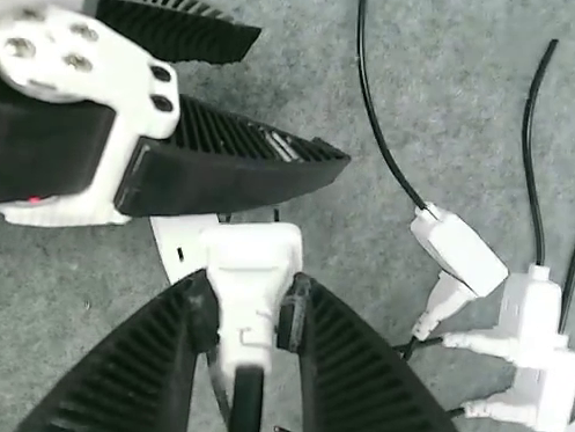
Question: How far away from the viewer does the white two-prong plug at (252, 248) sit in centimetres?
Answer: ~12.8 centimetres

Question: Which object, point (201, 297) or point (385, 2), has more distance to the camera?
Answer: Point (385, 2)

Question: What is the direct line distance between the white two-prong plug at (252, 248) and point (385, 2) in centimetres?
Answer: ~19.1 centimetres

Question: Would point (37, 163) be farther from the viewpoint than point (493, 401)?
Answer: Nope

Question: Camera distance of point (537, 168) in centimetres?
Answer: ~30.7 centimetres

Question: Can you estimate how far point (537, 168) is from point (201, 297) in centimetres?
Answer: ~25.6 centimetres

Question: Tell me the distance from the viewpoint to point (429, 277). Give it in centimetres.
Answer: ~30.1 centimetres

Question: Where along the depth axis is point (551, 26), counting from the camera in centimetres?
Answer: ~29.4 centimetres

